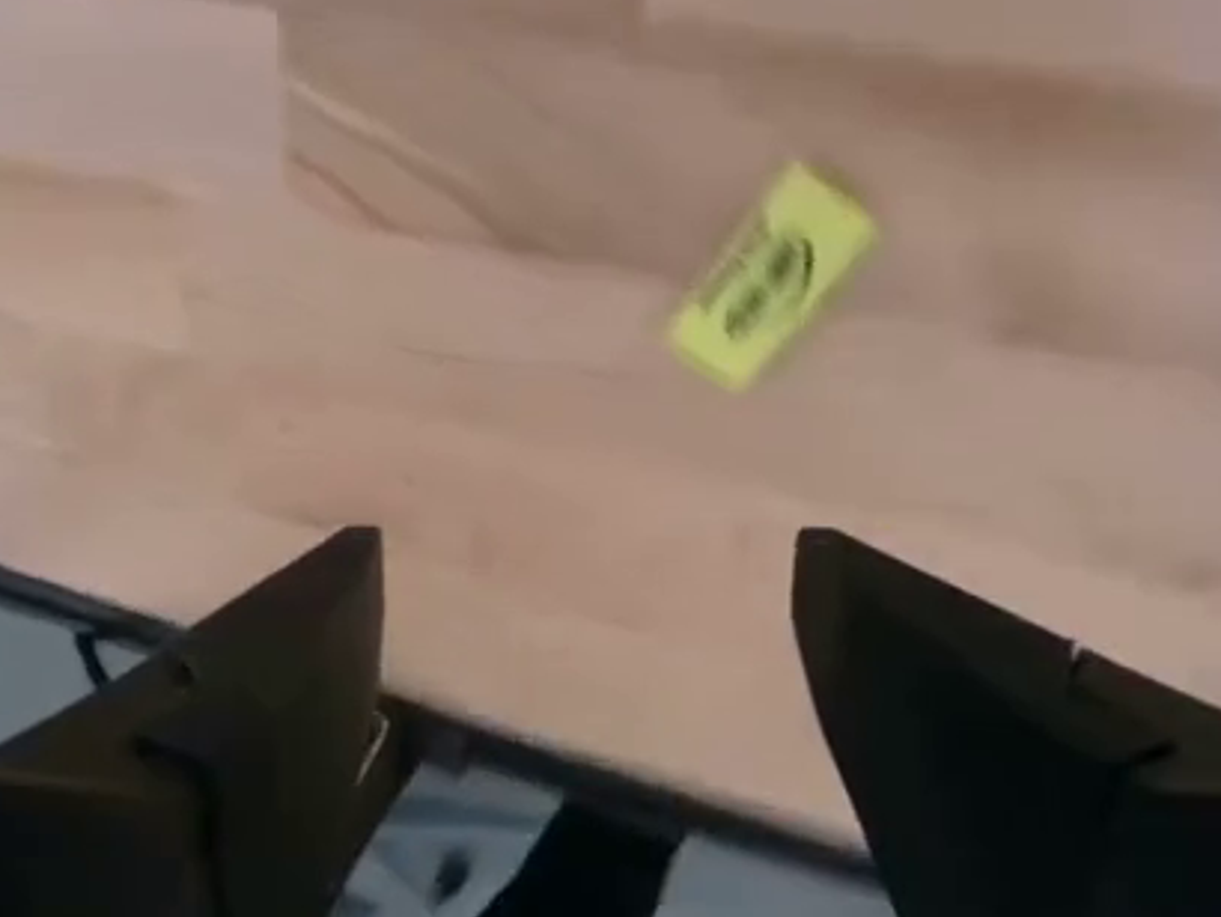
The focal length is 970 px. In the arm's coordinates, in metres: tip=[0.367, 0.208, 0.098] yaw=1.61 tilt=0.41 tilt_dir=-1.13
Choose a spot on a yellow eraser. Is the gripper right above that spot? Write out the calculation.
Yellow eraser: at (772, 275)
Where the gripper would land: (753, 255)
Offset right in the image ≈ 0.004 m
Offset up in the image ≈ -0.003 m
Image right, in the arm's axes = (cos(yaw), sin(yaw)) = (cos(1.61), sin(1.61)) = (-0.039, 0.999)
Image up, in the arm's axes = (-sin(yaw), cos(yaw)) = (-0.999, -0.039)
Move = offset right × image right + offset up × image up = 0.004 × (-0.039, 0.999) + (-0.003) × (-0.999, -0.039) = (0.003, 0.004) m
Target = tip + move = (0.367, 0.208) + (0.003, 0.004) = (0.370, 0.212) m
Length of the move = √(0.003² + 0.004²) = 0.005 m
Lined up (within 0.02 m)? 0.005 < 0.02, so yes
